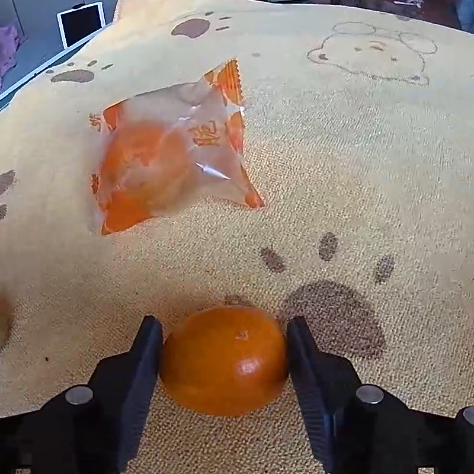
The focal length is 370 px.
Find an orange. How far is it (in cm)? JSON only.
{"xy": [223, 364], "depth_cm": 10.0}
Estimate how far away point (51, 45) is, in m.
1.628
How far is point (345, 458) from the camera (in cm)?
6.4
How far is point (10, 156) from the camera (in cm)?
24.0
